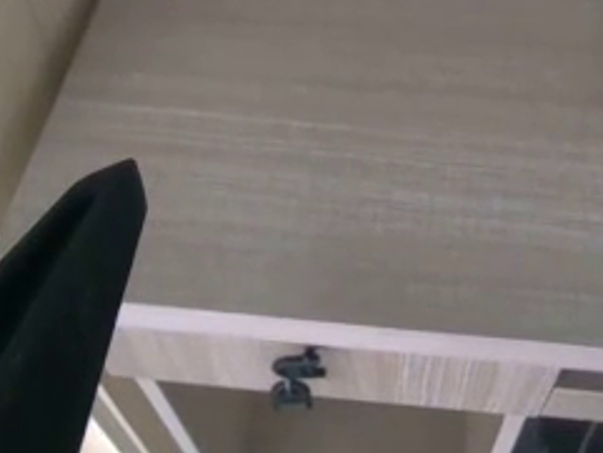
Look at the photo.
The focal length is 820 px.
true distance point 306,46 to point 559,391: 27 cm
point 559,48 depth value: 51 cm
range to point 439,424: 95 cm
